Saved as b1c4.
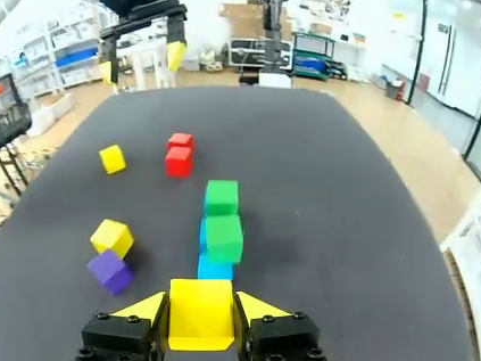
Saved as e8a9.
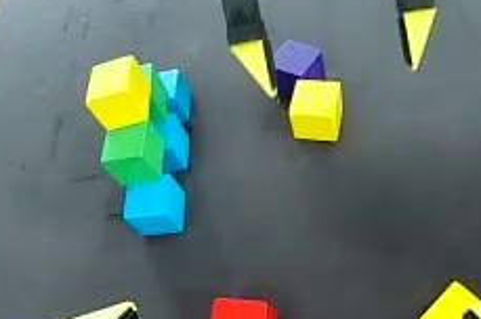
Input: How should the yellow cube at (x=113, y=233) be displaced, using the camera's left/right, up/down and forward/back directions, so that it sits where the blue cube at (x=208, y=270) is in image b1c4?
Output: Right by 99 mm, down by 27 mm, back by 30 mm
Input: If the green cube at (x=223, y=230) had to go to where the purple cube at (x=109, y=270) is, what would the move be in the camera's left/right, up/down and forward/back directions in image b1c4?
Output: Left by 104 mm, down by 39 mm, forward by 8 mm
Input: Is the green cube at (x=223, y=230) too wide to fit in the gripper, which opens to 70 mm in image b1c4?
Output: No
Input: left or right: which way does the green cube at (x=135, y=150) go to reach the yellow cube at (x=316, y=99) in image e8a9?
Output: Right
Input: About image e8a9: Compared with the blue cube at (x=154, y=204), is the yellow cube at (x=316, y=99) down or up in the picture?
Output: Up
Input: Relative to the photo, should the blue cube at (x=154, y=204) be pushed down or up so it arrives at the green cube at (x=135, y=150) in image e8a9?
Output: Up
